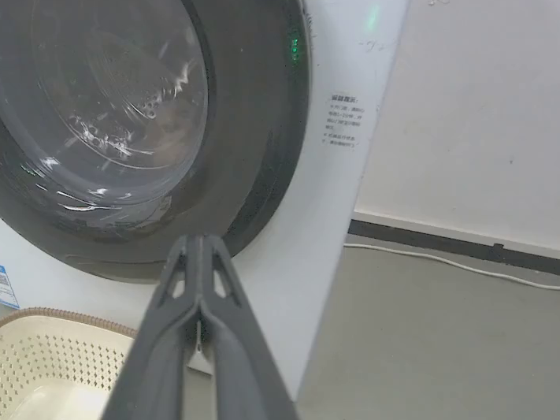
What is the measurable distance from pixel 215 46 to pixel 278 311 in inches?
13.00

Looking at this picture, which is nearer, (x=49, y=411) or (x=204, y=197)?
(x=204, y=197)

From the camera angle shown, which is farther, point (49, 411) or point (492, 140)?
point (492, 140)

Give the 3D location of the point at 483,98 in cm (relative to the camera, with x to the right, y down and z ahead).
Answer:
(39.6, -22.2, 87.4)

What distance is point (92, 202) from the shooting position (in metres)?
0.47

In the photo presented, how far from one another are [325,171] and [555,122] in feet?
2.28

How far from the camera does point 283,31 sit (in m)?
0.30

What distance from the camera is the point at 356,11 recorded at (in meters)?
0.33

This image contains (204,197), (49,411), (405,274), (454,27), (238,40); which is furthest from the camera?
(405,274)

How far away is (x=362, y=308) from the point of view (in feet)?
2.80

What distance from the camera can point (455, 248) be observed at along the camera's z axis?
1.04 meters

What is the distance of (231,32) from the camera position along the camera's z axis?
32.1cm

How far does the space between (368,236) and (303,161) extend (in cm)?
70.4

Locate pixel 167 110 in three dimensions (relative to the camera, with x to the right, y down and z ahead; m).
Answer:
(-0.128, -0.114, 0.430)

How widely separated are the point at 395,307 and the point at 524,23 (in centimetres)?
58.2

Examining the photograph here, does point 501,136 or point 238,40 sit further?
point 501,136

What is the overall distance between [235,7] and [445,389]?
0.69 metres

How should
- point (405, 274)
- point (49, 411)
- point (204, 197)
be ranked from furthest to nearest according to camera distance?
1. point (405, 274)
2. point (49, 411)
3. point (204, 197)

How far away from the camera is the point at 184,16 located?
0.36 metres

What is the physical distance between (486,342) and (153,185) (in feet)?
2.33

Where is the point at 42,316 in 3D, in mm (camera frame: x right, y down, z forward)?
(-351, 160, 511)

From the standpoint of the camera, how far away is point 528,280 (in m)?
1.00

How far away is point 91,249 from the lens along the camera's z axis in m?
0.46
